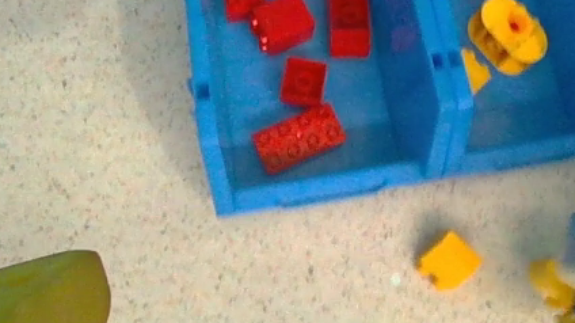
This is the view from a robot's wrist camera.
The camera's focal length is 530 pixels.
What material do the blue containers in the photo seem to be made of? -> They seem to be made of plastic.
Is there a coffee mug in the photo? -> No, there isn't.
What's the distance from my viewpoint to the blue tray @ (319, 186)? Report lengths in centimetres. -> ~34.9 centimeters
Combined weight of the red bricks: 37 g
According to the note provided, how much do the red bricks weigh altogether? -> The red bricks weigh 37 g altogether.
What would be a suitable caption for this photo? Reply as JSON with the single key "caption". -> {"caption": "Red and yellow toy bricks in and around blue trays on a speckled surface"}
